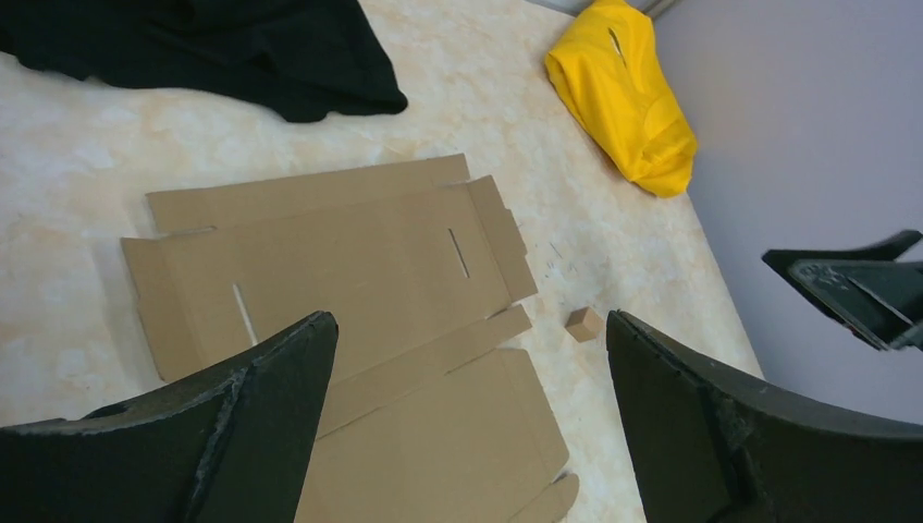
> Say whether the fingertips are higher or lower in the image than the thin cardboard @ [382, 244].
Lower.
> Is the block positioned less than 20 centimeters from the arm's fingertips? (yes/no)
No.
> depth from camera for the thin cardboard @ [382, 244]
40.1 centimeters.
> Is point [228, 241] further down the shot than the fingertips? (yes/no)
No.
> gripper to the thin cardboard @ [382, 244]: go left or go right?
Left.
